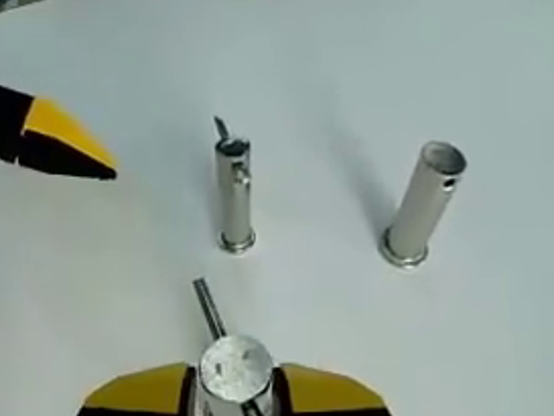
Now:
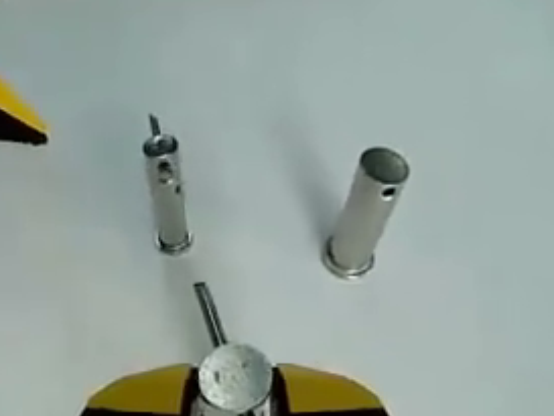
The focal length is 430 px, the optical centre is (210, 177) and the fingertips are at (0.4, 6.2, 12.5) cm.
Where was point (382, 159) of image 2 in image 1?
[441, 152]
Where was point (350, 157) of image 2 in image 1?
[407, 152]
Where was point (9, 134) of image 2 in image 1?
[76, 170]
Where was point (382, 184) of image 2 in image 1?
[443, 175]
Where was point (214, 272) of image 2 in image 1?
[278, 269]
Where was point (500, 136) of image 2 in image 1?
[530, 128]
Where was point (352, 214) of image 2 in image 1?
[410, 205]
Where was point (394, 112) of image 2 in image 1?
[425, 107]
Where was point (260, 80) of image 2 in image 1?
[301, 81]
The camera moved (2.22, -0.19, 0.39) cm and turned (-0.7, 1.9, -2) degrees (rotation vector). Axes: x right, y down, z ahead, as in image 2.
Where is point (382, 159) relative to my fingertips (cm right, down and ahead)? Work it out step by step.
Same point in image 1: (441, 152)
Lens distortion: too large to triangulate
Depth: about 15.3 cm
Right of the camera: about 6.5 cm
Down from the camera: about -0.7 cm
Offset = (right, down, depth) - fingertips = (6.5, -0.7, 15.3) - (0.4, 6.2, 12.5) = (6.1, -6.9, 2.8) cm
Would the fingertips close on that exact spot? no
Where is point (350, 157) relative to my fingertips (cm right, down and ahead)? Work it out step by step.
Same point in image 1: (407, 152)
Lens distortion: too large to triangulate
Depth: about 24.5 cm
Right of the camera: about 8.3 cm
Down from the camera: about -1.2 cm
Offset = (right, down, depth) - fingertips = (8.3, -1.2, 24.5) - (0.4, 6.2, 12.5) = (7.9, -7.4, 12.0) cm
Would the fingertips close on that exact spot? no
